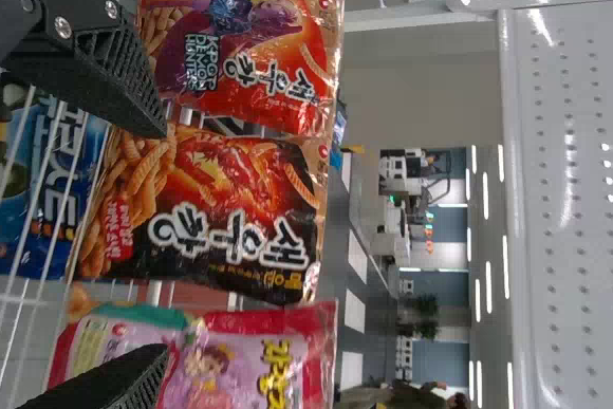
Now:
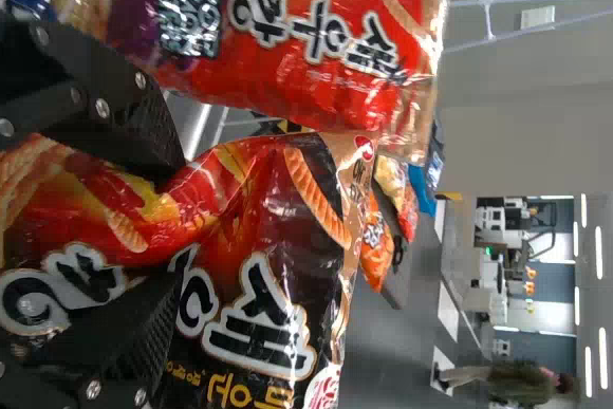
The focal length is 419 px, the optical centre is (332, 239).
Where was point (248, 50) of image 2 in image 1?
[234, 88]
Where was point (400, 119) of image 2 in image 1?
[316, 124]
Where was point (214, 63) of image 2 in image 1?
[214, 94]
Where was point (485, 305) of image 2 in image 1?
[391, 249]
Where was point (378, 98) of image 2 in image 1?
[305, 113]
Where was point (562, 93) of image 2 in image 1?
[443, 61]
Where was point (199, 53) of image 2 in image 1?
[205, 88]
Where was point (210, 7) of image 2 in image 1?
[213, 65]
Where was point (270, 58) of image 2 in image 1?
[246, 93]
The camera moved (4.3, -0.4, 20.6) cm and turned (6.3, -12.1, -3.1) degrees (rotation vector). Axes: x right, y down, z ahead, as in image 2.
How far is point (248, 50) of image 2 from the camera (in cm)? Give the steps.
Match in image 1: (234, 88)
Lens distortion: small
Corrected for the turn = (234, 88) rotated by (-6.3, 12.1, 3.1) degrees = (332, 139)
Shift in y = 139 - 50 = 89 px
Pixels from centre = 139 - 239 = -100 px
Depth = (focal length * move down - pixels from centre * move ahead) / shift = (419 * (-0.4) - (-100) * 20.6) / 89 = (-167.6 - (-2060)) / 89 = 1892.4 / 89 = 21.3 cm
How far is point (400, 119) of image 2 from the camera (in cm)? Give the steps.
Match in image 1: (316, 124)
Lens distortion: small
Corrected for the turn = (316, 124) rotated by (-6.3, 12.1, 3.1) degrees = (410, 173)
Shift in y = 173 - 119 = 54 px
Pixels from centre = 173 - 239 = -66 px
Depth = (focal length * move down - pixels from centre * move ahead) / shift = (419 * (-0.4) - (-66) * 20.6) / 54 = (-167.6 - (-1359.6)) / 54 = 1192 / 54 = 22.1 cm
